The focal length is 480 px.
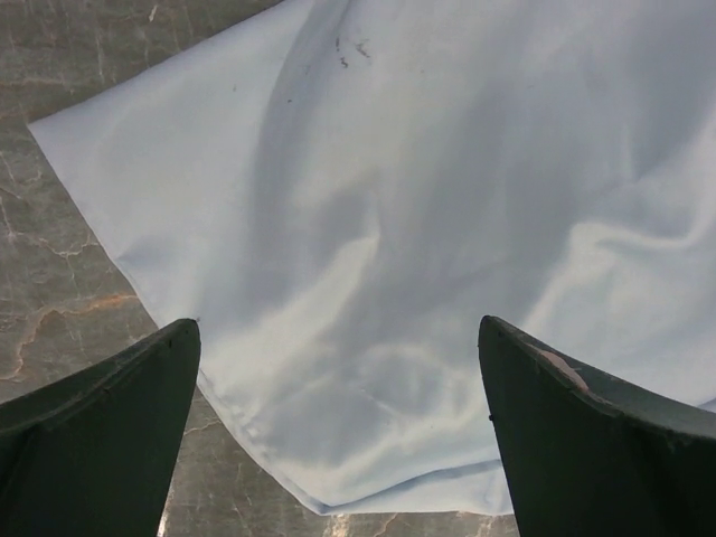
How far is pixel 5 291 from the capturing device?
0.785ft

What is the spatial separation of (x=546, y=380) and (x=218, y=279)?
18.6 cm

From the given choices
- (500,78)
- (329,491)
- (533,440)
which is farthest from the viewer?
(329,491)

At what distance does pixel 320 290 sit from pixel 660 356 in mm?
174

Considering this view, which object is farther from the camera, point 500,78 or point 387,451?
point 387,451

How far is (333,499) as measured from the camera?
0.271m

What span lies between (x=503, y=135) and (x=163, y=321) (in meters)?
0.190

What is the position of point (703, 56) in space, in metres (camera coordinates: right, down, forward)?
(0.127, -0.078, 0.181)

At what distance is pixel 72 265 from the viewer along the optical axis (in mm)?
240

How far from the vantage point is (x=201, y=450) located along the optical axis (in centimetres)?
28.1

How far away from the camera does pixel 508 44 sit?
19.7 cm

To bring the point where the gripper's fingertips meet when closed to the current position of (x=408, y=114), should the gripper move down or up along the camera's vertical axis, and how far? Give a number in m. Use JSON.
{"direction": "up", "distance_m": 0.087}

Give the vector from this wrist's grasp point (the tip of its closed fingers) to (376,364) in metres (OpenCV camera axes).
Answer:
(0.016, 0.029, 0.095)

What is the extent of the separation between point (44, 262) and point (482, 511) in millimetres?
283

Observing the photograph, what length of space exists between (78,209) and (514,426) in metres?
0.220

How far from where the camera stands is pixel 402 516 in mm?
313

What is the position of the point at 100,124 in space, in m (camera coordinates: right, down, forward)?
(-0.121, -0.067, 0.222)

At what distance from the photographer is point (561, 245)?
8.41 inches

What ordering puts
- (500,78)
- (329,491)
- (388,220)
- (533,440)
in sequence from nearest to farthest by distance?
(533,440) < (500,78) < (388,220) < (329,491)

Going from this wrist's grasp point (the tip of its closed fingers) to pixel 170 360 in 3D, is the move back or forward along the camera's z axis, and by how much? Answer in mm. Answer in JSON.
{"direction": "back", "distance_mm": 27}

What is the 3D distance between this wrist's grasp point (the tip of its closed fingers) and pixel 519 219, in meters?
0.110

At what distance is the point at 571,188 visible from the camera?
0.679ft

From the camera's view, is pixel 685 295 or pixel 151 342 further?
pixel 685 295

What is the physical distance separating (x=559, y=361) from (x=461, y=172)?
5.01 inches

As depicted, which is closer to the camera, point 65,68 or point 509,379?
point 509,379

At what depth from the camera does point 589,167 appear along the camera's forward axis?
0.203 m

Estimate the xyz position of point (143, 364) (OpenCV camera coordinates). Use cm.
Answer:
(-4.8, 2.1, 10.5)
